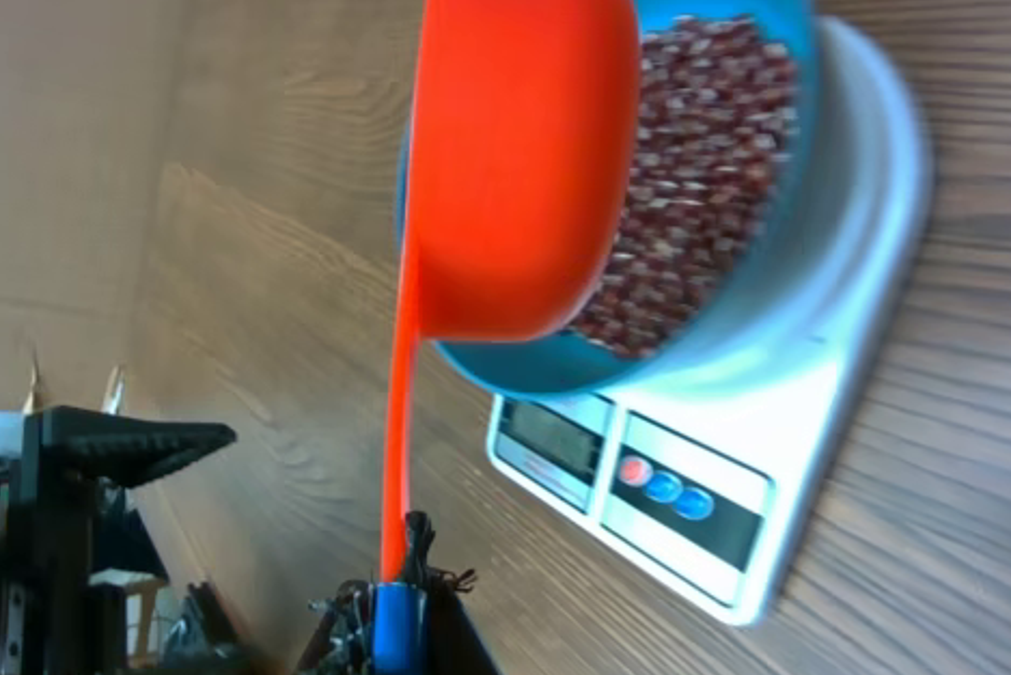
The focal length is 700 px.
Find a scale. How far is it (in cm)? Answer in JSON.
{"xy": [677, 460], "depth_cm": 27.3}
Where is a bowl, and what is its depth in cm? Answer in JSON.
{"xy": [548, 367], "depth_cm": 26.0}
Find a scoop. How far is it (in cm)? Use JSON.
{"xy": [524, 95], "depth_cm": 9.9}
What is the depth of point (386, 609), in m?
0.08
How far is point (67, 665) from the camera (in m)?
0.29
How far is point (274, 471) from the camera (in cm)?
58.9
